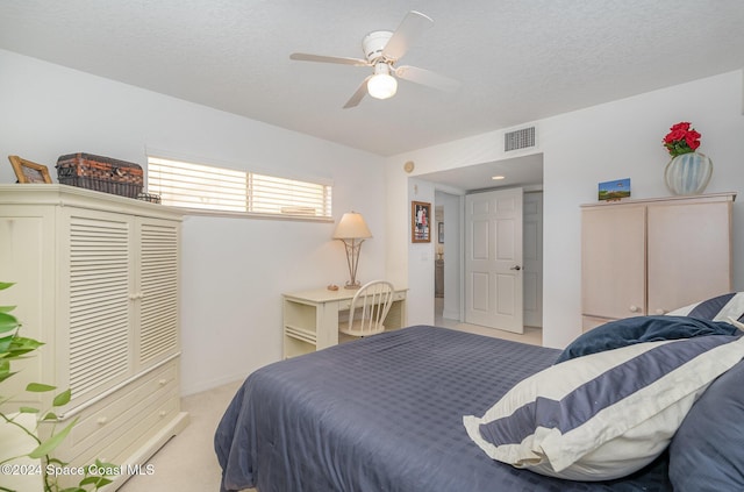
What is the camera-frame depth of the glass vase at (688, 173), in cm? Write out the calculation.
Edge pixels: (664, 173), (712, 173)
Physical size across the line of sight ≈ 30.8 cm
Size in the image = 712 − 664 = 48 px
Focal length ≈ 330 px
Depth = focal length × physical size ÷ size in the image = 330 × 30.8 ÷ 48 = 211.8 cm
